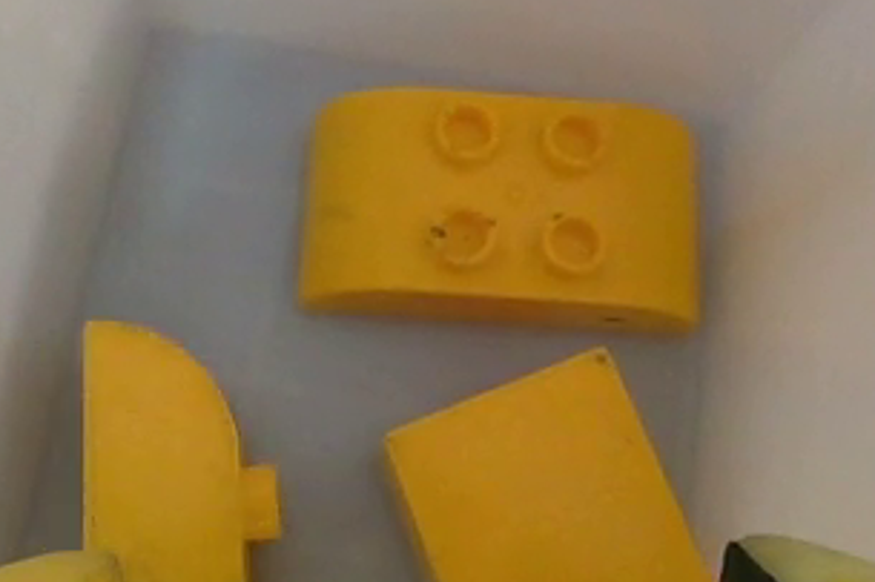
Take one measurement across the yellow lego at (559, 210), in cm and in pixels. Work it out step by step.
Physical size: about 6.0 cm
Opposite edges: (307, 195), (696, 219)
Size in pixels = sqrt((696 - 307)^2 + (219 - 195)^2) = 390 px
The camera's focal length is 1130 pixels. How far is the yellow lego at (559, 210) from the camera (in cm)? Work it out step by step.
Distance = focal length * physical size / size in pixels = 1130 * 6.0 / 390 = 17.4 cm
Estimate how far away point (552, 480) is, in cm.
15.1
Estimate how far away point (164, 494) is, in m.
0.138
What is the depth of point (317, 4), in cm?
17.0
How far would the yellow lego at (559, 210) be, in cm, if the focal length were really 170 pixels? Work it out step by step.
Distance = focal length * physical size / size in pixels = 170 * 6.0 / 390 = 2.6 cm
